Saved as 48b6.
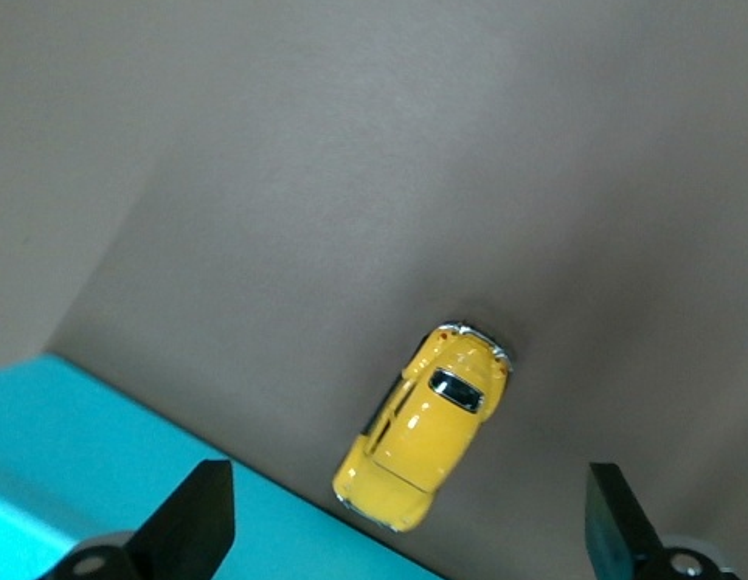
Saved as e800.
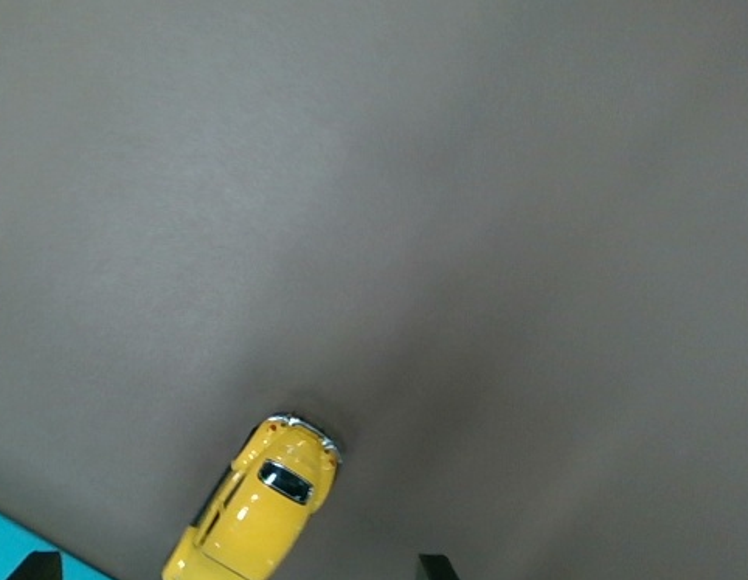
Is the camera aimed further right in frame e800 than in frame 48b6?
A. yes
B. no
A

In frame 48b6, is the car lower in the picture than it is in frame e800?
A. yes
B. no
B

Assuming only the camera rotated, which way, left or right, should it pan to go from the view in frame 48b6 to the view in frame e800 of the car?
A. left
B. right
B

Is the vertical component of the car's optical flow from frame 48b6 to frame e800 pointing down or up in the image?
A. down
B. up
A

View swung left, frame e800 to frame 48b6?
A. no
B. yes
B

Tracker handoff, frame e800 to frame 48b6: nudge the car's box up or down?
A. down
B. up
B

